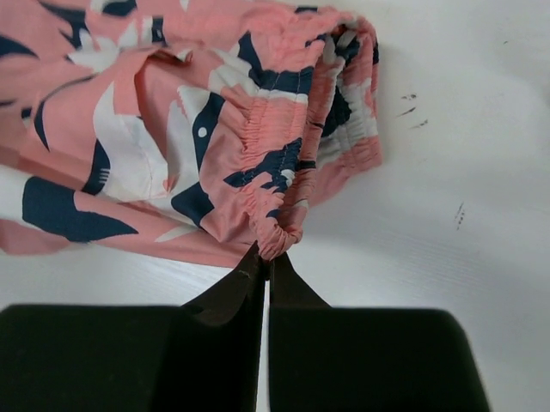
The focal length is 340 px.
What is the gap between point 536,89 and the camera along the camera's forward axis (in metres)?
0.24

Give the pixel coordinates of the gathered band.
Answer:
(275, 163)

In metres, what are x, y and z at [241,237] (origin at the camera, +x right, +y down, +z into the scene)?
(-0.018, 0.015, 0.150)

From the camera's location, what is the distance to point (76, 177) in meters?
0.19

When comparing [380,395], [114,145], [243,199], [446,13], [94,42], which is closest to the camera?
[380,395]

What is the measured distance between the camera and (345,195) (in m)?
0.28

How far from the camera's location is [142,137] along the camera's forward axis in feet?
0.54

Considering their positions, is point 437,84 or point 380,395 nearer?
point 380,395

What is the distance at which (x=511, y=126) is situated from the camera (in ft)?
0.80

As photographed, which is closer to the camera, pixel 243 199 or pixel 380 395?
pixel 380 395

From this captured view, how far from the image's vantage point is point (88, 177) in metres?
0.19

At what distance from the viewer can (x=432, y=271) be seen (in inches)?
10.54

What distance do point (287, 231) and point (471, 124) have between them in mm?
189

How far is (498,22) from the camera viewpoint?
23.9 cm

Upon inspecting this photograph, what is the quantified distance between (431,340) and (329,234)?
25.1cm

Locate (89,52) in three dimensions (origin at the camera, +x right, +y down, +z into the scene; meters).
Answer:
(-0.167, -0.130, 0.288)

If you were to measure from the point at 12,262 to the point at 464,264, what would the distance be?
1.426ft

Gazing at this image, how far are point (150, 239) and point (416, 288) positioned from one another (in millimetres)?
211
